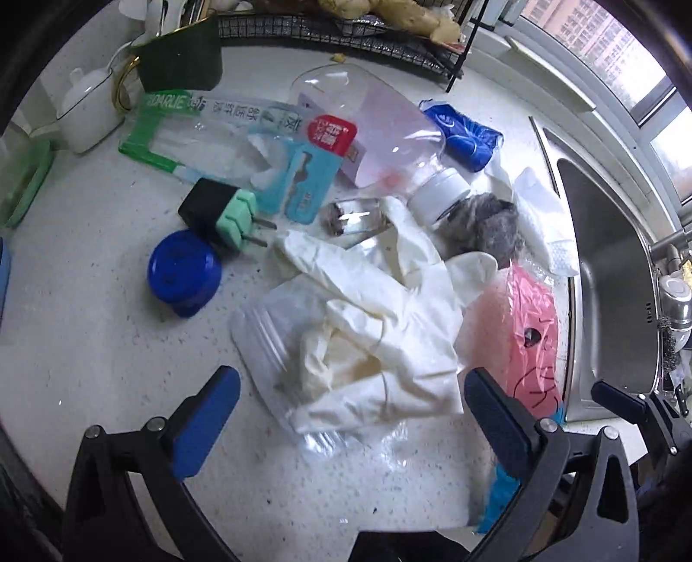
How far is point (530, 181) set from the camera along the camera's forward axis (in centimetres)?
18.7

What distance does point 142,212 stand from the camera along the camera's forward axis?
152 mm

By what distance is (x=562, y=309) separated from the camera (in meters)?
0.184

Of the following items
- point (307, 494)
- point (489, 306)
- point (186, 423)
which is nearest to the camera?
point (186, 423)

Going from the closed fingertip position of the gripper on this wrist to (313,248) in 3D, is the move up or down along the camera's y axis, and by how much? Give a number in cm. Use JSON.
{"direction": "up", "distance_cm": 5.8}

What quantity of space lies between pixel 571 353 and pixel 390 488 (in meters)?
0.194

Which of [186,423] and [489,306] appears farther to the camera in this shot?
[489,306]

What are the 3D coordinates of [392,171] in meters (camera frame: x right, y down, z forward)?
(0.029, -0.080, 0.163)

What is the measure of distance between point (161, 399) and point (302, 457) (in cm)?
9.4

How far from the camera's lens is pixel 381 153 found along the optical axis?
155 millimetres

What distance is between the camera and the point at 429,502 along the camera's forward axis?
0.127m

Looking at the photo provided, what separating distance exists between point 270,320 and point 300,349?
0.028 metres

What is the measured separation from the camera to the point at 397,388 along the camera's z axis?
123 mm

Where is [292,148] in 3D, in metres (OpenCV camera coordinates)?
(-0.035, -0.088, 0.143)

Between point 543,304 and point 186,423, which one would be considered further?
point 543,304

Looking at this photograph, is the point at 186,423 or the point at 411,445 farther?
the point at 411,445

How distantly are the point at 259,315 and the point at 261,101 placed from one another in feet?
0.491

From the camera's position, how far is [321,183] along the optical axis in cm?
15.0

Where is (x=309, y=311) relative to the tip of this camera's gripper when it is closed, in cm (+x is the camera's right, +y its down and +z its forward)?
(-2.2, -2.3, 1.6)

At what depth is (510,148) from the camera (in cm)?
22.9

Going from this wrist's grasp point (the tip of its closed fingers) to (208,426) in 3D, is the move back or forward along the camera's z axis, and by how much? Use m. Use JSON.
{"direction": "back", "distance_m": 0.057}

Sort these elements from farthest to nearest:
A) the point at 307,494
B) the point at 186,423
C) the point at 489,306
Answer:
the point at 489,306 → the point at 307,494 → the point at 186,423

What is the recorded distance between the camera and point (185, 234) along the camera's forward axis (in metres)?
0.134

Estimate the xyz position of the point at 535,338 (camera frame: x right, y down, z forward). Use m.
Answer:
(0.124, 0.032, 0.141)

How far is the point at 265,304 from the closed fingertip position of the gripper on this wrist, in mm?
57
